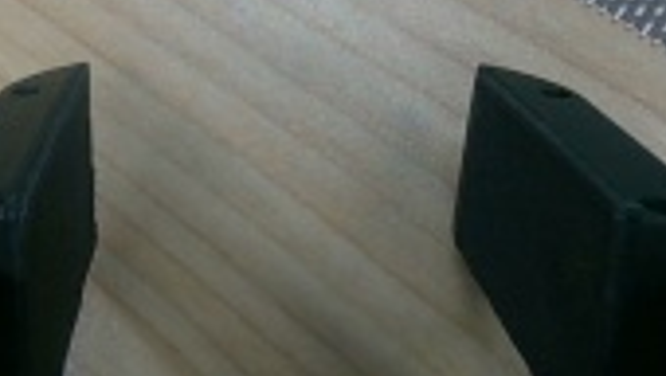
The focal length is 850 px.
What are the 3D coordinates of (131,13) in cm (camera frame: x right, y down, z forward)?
(-2.9, -2.5, 11.8)

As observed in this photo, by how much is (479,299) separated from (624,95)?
0.110 feet

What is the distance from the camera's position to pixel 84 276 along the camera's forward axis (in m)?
0.105

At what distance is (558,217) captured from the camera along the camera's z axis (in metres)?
0.079

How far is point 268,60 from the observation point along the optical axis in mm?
118

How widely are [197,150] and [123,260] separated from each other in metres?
0.018

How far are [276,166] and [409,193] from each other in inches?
0.70

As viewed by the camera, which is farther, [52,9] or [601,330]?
[52,9]

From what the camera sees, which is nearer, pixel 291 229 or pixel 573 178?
pixel 573 178

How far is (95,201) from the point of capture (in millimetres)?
113

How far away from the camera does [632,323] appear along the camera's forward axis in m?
0.075

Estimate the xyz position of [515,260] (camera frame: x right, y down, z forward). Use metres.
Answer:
(0.017, 0.007, 0.087)

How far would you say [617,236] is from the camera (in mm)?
72

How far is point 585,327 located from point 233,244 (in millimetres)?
49

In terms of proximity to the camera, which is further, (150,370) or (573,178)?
(150,370)

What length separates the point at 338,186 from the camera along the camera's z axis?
0.115m

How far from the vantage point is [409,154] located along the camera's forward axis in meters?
0.116

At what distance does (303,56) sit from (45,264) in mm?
56

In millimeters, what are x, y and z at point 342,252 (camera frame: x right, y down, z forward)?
(1, 8, 113)

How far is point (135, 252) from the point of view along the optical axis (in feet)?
0.367

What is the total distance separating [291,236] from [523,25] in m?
0.043
